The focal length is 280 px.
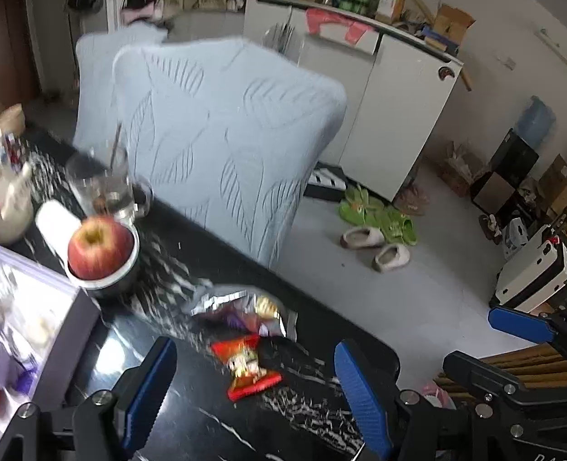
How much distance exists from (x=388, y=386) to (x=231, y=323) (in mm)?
241

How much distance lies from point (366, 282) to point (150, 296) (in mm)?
1144

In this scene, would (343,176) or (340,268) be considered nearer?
(340,268)

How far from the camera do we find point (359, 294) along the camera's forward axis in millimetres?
1233

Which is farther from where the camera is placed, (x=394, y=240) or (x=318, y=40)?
(x=394, y=240)

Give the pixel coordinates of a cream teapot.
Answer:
[4, 206]

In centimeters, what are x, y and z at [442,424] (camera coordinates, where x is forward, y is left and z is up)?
(6.1, -5.2, -5.7)

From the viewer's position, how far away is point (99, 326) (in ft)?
0.861

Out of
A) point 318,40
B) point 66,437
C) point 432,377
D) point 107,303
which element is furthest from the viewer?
point 318,40

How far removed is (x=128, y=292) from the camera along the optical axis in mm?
300

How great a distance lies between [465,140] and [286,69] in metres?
2.323

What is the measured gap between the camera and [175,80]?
1.418 feet

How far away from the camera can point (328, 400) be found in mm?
265

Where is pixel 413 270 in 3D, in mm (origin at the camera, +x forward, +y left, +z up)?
(1401, -712, -194)

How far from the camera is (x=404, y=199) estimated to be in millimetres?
1675

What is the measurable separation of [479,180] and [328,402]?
2434 mm

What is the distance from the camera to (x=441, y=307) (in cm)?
127.7

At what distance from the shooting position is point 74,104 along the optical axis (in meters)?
1.742
